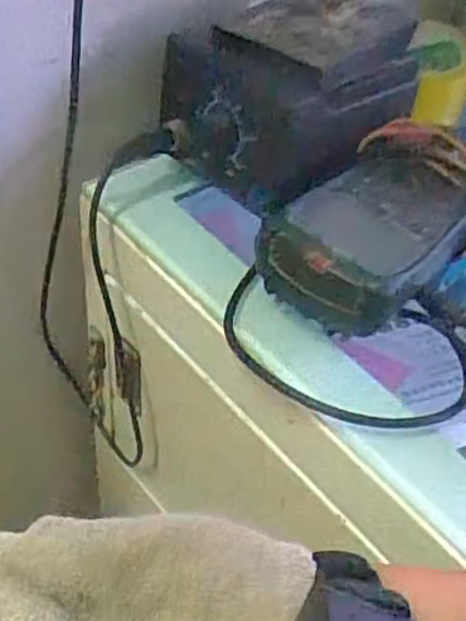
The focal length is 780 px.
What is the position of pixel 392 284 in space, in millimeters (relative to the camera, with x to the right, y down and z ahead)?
(89, -13, 451)

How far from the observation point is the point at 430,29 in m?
0.674

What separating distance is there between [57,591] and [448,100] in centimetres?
52.8

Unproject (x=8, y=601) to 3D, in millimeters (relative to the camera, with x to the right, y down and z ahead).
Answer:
(-94, 122, 309)

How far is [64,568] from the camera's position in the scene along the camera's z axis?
0.314 metres

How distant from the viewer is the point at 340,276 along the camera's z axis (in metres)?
0.447

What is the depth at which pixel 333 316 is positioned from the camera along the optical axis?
0.463 meters

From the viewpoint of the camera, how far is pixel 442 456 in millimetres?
438

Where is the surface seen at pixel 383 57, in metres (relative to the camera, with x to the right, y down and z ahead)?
(0.096, -0.160, 0.537)

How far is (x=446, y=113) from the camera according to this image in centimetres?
68.8

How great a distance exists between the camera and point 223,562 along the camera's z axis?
0.314 m

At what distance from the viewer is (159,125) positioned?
645 mm

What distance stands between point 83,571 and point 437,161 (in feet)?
1.146

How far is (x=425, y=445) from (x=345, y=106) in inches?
9.12

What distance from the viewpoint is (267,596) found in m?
0.307
